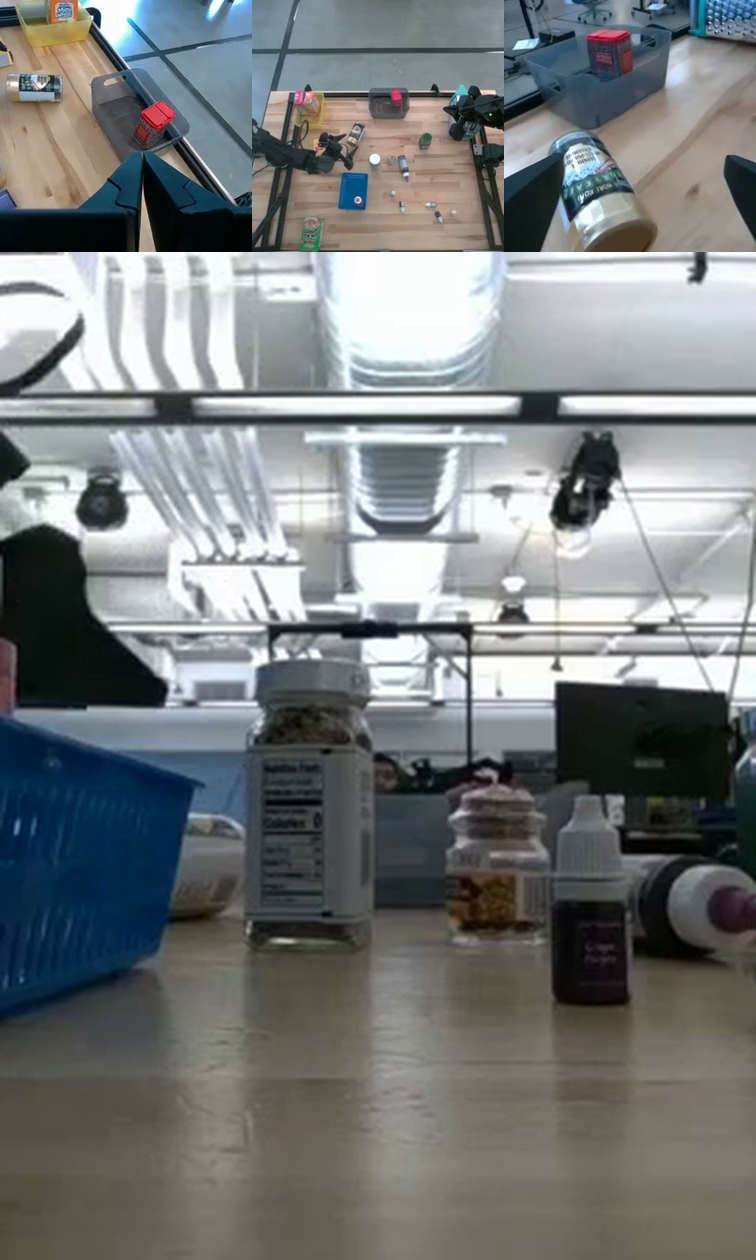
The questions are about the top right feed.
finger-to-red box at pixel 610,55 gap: 29.7 cm
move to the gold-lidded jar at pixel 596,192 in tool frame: 2.9 cm to the left, 4.4 cm down and 3.9 cm forward
